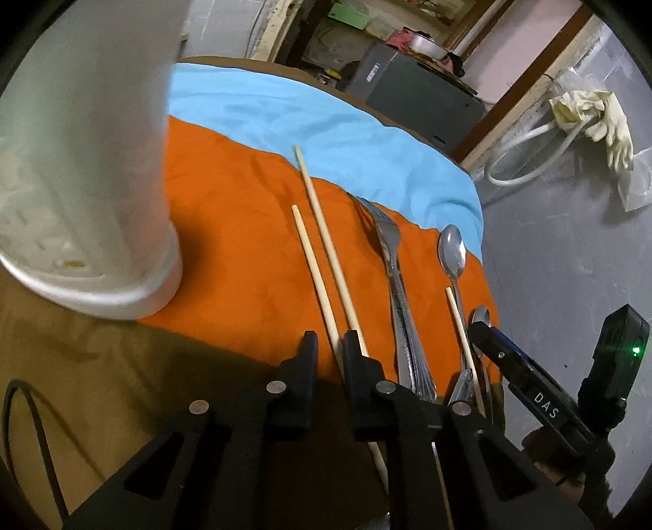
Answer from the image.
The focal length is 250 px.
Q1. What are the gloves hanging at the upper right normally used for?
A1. Protecting the hands

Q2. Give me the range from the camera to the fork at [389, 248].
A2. Around 0.171 m.

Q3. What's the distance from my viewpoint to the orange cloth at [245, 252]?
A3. Around 0.132 m.

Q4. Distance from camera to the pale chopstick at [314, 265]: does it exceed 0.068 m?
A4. Yes.

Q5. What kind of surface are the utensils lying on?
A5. A colourful cloth-covered surface

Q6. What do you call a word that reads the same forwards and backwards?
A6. A palindrome

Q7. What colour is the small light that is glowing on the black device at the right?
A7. Green

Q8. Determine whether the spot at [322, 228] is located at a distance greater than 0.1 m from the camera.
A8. Yes.

